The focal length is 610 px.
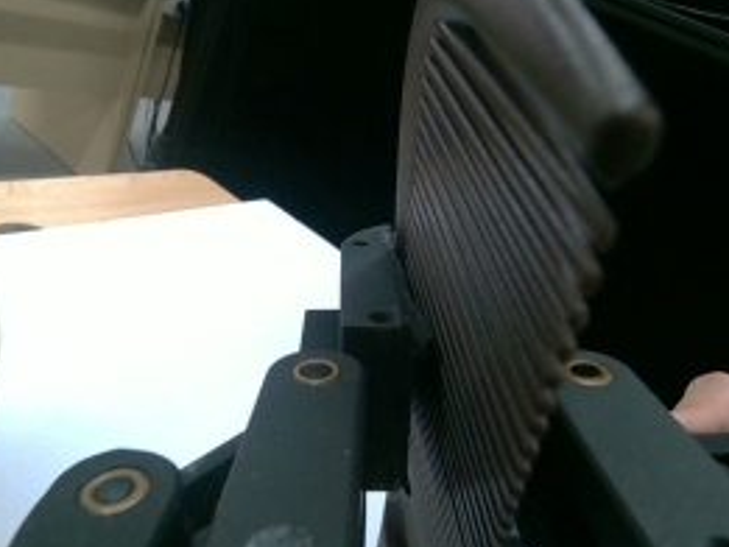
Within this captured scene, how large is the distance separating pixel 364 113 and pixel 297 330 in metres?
0.961

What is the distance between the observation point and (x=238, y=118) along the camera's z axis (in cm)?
151.2

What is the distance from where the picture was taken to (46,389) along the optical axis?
305mm

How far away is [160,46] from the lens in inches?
69.07

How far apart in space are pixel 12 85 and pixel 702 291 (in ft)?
5.392

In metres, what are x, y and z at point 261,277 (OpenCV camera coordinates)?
(-0.083, 0.003, 0.485)

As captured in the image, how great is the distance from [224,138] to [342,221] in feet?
1.309

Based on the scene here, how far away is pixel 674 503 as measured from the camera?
55 mm

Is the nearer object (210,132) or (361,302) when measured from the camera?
(361,302)

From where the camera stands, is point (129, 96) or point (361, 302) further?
point (129, 96)

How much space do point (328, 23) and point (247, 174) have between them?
42.5 centimetres

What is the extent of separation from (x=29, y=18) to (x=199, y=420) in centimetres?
153.1

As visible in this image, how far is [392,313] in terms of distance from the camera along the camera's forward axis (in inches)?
3.59

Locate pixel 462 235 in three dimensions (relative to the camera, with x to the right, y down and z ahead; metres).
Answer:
(0.012, -0.005, 0.078)

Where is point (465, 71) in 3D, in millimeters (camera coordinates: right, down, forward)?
(13, -26, 77)

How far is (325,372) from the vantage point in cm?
8.0

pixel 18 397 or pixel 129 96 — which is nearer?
pixel 18 397

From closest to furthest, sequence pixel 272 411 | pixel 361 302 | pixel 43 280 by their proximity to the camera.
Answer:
pixel 272 411, pixel 361 302, pixel 43 280

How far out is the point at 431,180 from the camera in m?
0.090

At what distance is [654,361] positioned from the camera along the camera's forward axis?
111.2 centimetres

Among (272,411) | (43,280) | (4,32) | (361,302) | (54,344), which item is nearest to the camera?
(272,411)

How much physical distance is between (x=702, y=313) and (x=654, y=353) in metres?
0.108

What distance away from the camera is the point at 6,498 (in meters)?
0.249
